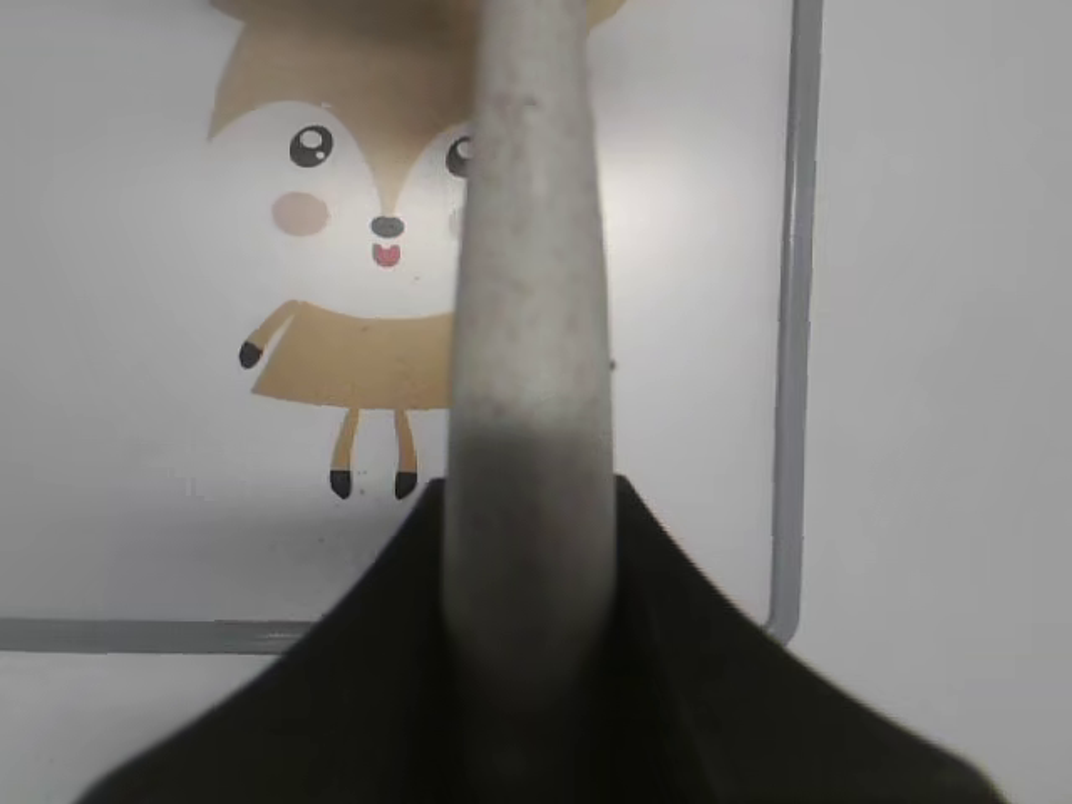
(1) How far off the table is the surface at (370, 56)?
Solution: Its height is 0.0 cm.
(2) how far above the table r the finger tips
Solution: The drop is 9.2 cm.
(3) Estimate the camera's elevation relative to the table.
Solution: The camera is at 21.2 cm.
